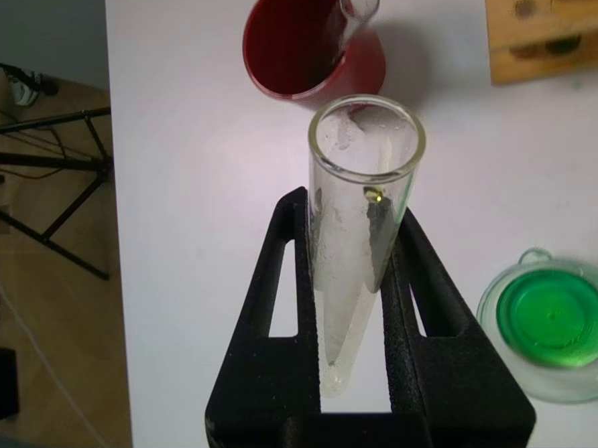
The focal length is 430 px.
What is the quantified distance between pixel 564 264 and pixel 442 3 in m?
0.21

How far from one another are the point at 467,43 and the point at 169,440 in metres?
0.48

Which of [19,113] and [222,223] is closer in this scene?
[222,223]

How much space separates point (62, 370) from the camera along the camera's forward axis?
179.6 cm

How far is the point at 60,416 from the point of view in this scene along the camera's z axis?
1.81m

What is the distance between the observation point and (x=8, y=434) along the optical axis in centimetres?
197.3

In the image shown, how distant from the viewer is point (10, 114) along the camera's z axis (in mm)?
1913

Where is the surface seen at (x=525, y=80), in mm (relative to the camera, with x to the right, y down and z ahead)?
(160, -102, 300)

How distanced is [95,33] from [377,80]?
1.864ft

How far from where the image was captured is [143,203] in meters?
0.47

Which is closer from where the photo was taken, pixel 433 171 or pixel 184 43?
pixel 433 171

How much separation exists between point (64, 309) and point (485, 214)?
73.35 inches

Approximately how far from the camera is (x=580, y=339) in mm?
286

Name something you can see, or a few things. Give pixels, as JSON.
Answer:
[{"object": "tube", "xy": [358, 2]}]

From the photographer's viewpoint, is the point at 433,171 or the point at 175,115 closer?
the point at 433,171

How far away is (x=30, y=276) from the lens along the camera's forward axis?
6.188ft

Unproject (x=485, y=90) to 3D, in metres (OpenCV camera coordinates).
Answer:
(0.137, -0.098, 0.313)

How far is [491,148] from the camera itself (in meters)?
0.31
